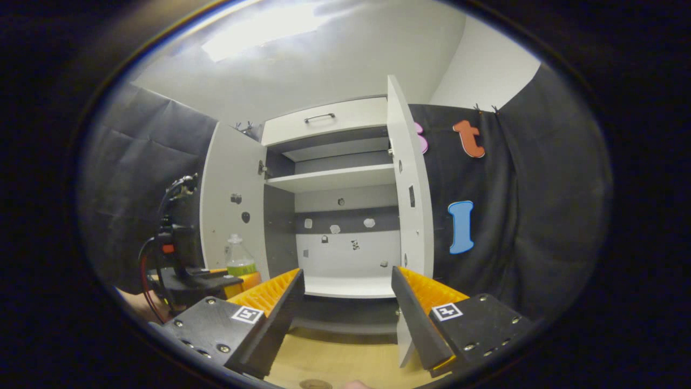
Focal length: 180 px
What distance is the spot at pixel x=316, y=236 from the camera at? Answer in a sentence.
In camera coordinates, the spot at pixel x=316, y=236 has a depth of 32.4 inches.
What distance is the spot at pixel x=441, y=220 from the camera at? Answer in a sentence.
In camera coordinates, the spot at pixel x=441, y=220 has a depth of 30.4 inches.
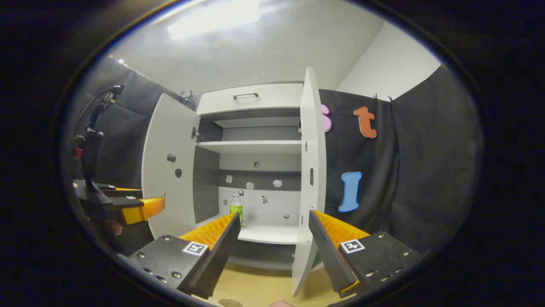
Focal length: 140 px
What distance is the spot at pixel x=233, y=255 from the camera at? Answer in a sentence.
In camera coordinates, the spot at pixel x=233, y=255 has a depth of 24.1 inches.
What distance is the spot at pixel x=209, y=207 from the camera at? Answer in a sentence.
In camera coordinates, the spot at pixel x=209, y=207 has a depth of 25.8 inches.
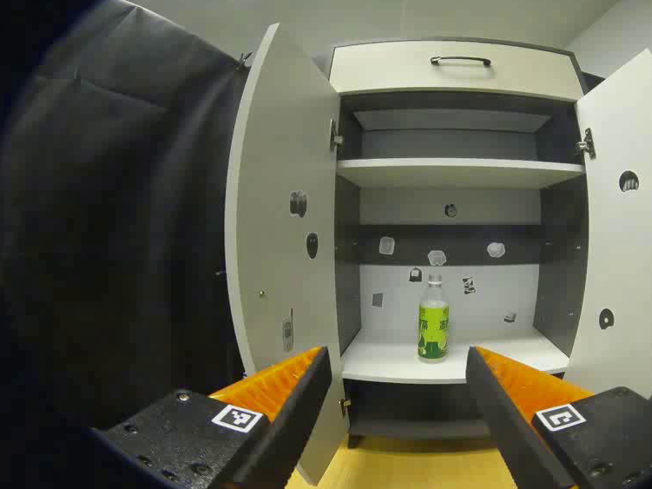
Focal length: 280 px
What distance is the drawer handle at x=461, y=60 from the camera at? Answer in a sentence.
In camera coordinates, the drawer handle at x=461, y=60 has a depth of 14.2 inches.
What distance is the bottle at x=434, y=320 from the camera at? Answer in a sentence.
In camera coordinates, the bottle at x=434, y=320 has a depth of 18.9 inches.
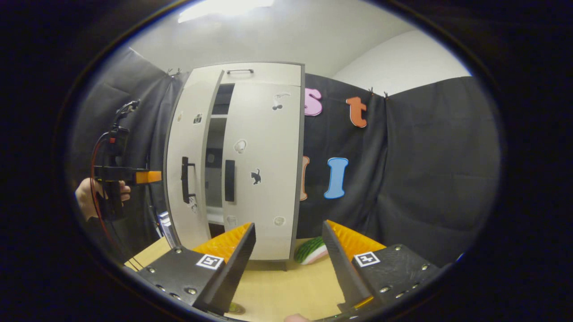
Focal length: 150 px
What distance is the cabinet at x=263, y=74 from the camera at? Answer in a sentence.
In camera coordinates, the cabinet at x=263, y=74 has a depth of 18.7 inches.
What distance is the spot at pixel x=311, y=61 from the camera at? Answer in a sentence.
In camera coordinates, the spot at pixel x=311, y=61 has a depth of 65.1 inches.
